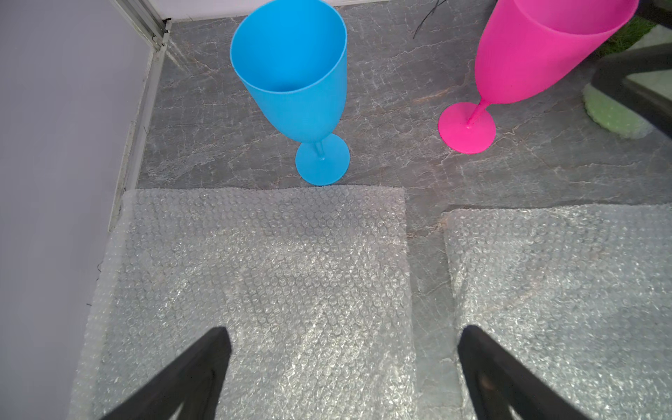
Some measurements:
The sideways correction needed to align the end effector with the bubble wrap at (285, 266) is 6 cm left.
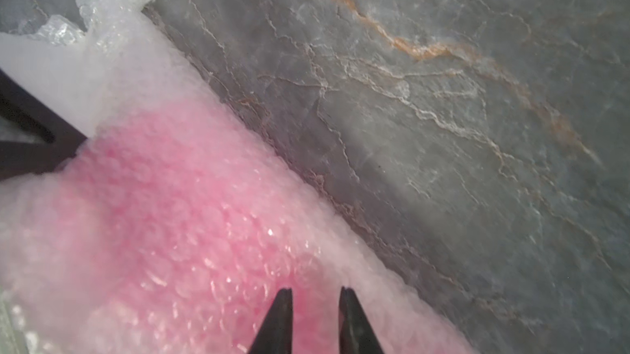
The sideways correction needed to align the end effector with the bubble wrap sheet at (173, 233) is 5 cm left.
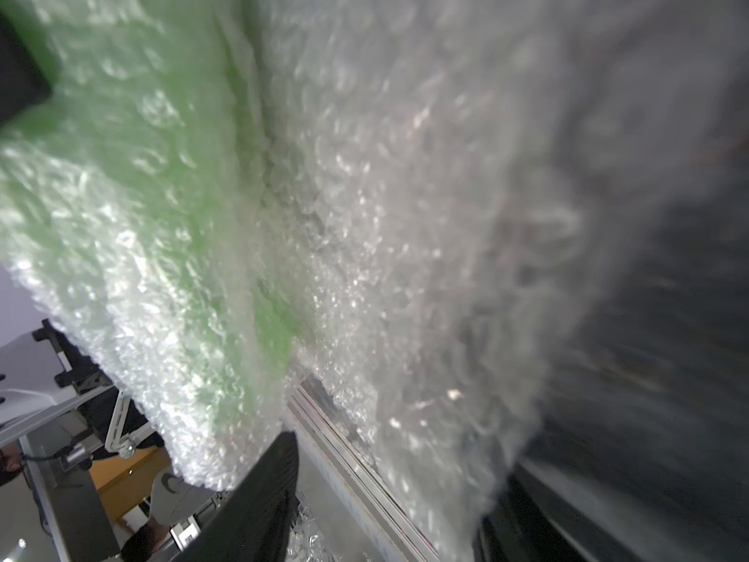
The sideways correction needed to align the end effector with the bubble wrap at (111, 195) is 6 cm left.
